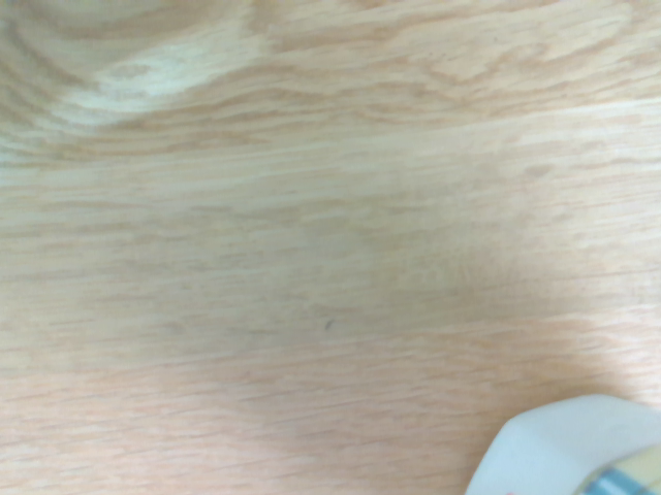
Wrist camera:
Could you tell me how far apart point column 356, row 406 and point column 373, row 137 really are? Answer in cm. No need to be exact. Around 7 cm
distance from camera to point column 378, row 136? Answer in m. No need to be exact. Around 0.16 m
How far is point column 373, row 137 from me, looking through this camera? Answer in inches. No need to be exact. Around 6 in
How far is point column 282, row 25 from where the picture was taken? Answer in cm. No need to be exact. Around 16 cm
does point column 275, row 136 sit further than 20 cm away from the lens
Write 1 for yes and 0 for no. 0
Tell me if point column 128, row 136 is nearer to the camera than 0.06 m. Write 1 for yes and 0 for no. 0
